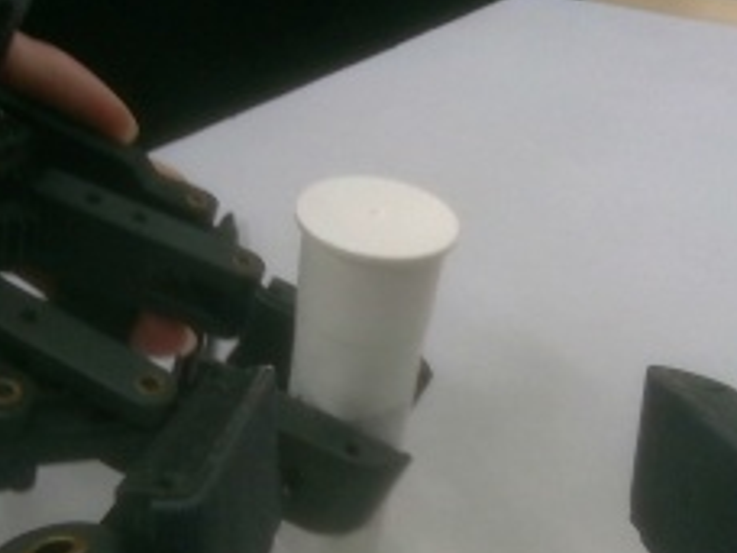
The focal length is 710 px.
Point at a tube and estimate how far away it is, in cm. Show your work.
Location: (366, 305)
Edge pixels: (298, 286), (429, 321)
Span in pixels = √((429 − 298)² + (321 − 286)²) = 136 px
Actual span ≈ 2.4 cm
Distance from the camera = focal length × actual span ÷ span in pixels = 710 × 2.4 ÷ 136 = 12.5 cm
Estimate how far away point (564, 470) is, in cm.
19.6
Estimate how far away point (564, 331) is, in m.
0.240
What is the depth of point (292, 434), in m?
0.124
